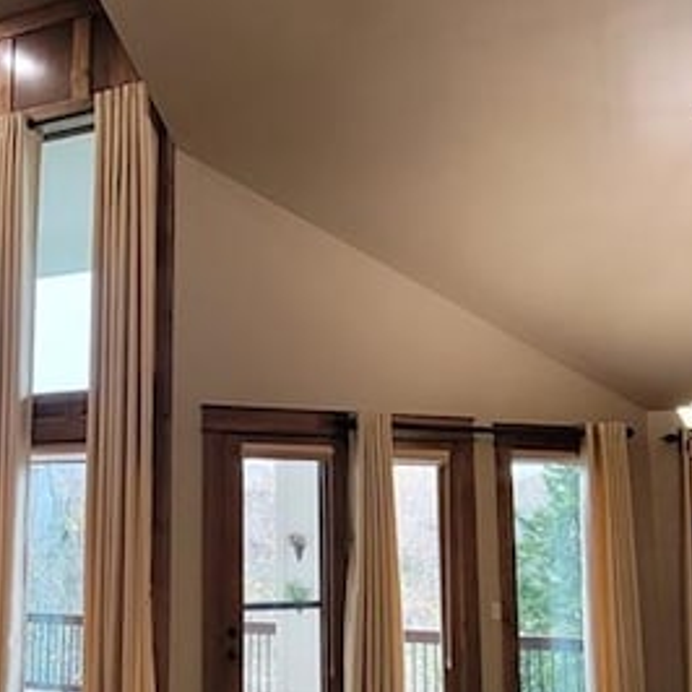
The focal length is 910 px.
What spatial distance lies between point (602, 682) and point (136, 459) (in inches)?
146

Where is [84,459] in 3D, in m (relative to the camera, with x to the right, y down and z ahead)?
(-1.73, 0.75, 5.77)

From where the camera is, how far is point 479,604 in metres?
6.34

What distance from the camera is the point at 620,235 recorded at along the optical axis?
5595 millimetres

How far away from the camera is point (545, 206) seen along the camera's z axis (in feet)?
18.1

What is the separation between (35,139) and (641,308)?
14.0 ft

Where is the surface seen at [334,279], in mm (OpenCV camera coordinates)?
(-104, -427, 6170)

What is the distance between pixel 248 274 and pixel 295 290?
34 centimetres

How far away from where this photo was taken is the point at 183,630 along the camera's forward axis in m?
5.35

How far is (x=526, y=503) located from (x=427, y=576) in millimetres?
985

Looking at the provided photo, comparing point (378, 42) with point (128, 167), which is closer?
point (378, 42)

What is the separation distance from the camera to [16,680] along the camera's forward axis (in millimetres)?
5463

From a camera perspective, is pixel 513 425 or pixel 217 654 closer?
pixel 217 654

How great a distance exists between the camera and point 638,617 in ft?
22.0

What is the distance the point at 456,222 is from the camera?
5.81m

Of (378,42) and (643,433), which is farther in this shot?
(643,433)

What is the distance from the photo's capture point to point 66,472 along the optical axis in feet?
19.5

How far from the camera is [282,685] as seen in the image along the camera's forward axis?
5.73 metres

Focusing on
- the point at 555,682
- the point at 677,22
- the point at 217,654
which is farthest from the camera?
the point at 555,682

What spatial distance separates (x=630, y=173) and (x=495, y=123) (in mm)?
775

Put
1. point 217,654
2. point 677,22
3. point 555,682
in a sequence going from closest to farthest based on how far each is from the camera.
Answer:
point 677,22 → point 217,654 → point 555,682

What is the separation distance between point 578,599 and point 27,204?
4.84 metres

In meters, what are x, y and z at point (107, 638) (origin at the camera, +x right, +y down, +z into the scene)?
(-1.43, 1.76, 5.19)
